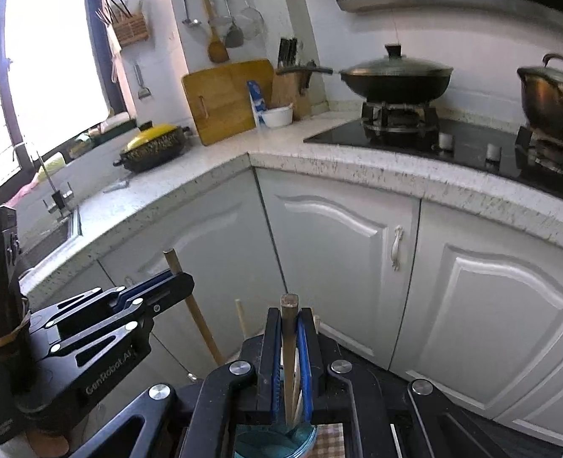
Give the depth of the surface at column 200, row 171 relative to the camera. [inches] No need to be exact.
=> 24in
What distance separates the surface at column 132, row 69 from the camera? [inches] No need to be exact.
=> 31in
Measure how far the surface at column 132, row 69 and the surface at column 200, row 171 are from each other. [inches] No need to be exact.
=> 27in
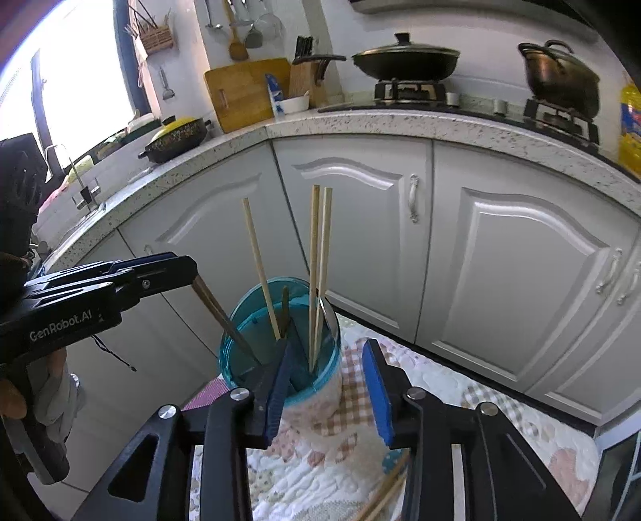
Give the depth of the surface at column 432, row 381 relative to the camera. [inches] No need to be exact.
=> 11in
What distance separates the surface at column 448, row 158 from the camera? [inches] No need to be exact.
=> 14in
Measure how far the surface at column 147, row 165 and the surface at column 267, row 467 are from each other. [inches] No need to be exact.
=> 44in
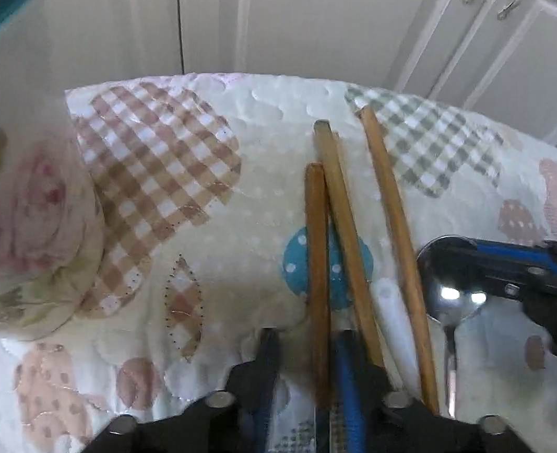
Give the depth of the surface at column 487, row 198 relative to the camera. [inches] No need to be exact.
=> 7in
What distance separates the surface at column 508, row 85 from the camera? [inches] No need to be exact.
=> 19in
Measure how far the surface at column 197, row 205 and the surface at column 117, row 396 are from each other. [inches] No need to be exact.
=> 4in
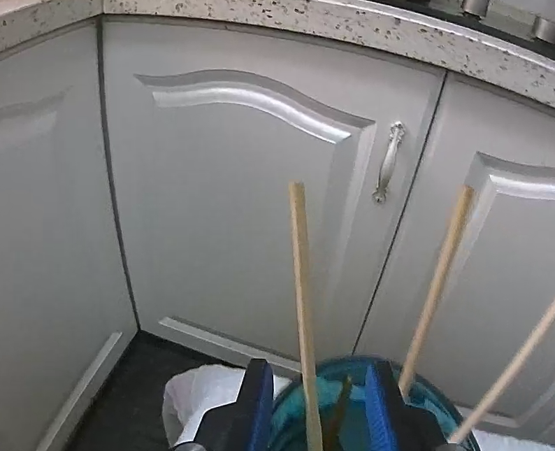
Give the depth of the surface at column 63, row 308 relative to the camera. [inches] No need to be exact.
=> 25in
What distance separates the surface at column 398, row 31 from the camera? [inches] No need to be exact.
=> 16in
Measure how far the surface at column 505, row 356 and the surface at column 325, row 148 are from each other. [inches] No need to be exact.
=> 18in
